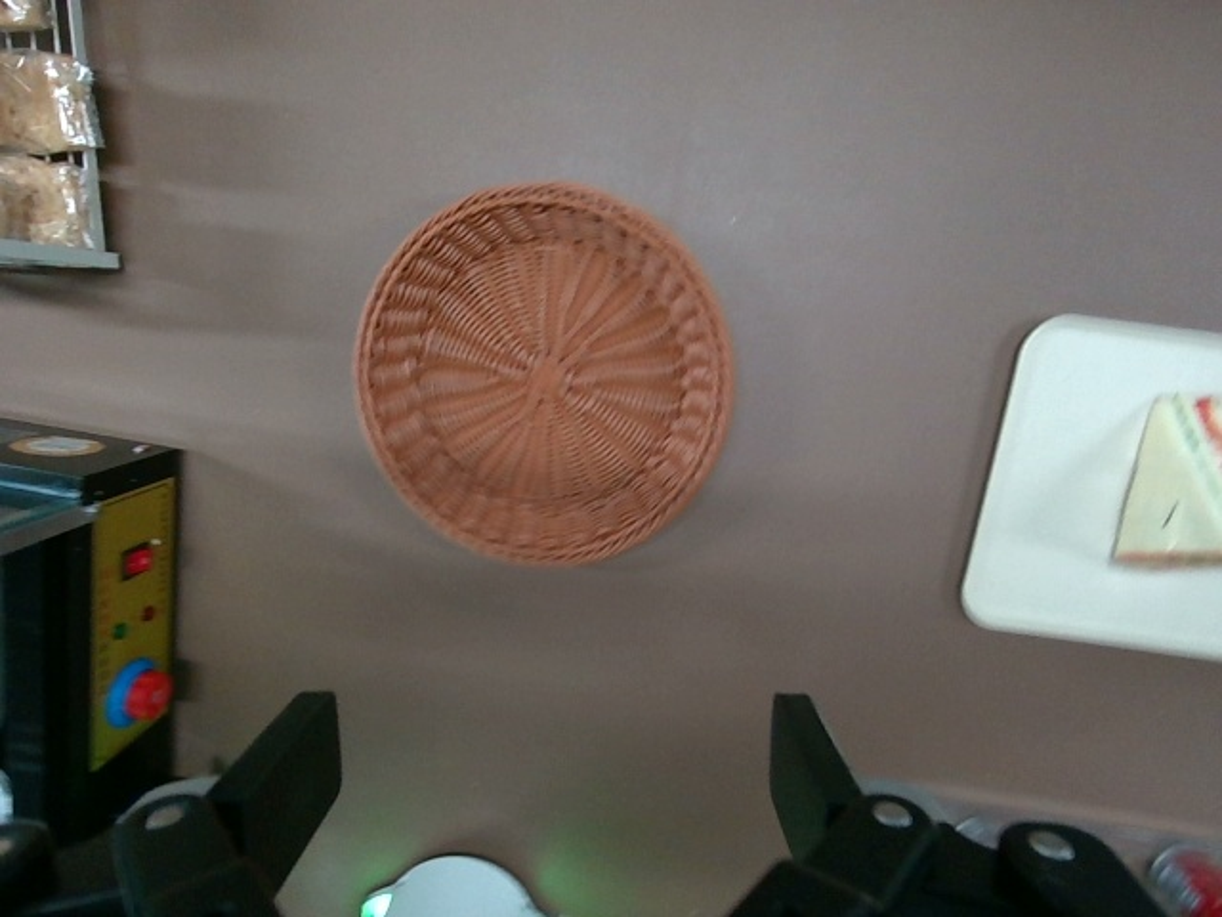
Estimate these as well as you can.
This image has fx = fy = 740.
**will need to grip the empty basket, how wide is it
(A) 0.137 metres
(B) 0.291 metres**
(B) 0.291 metres

**What's the distance from my viewpoint to the empty basket?
(A) 0.280 metres
(B) 0.611 metres
(C) 1.332 metres
(D) 0.128 metres**
(B) 0.611 metres

**How far does the camera sit from the sandwich?
(A) 1.025 metres
(B) 1.722 metres
(C) 0.610 metres**
(C) 0.610 metres

